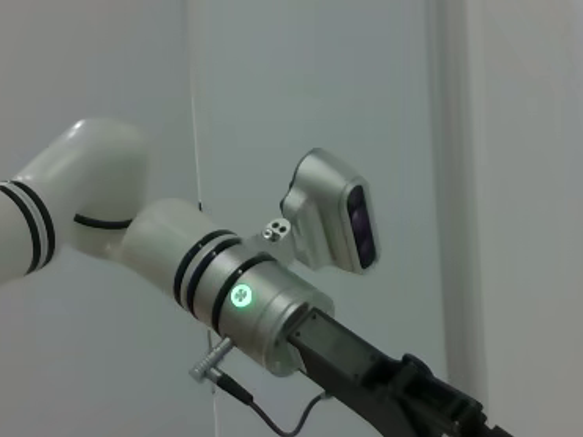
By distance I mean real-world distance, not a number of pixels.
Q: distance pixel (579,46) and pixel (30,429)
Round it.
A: 87 centimetres
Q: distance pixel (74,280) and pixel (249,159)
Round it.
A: 30 centimetres
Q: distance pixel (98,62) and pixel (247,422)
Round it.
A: 54 centimetres
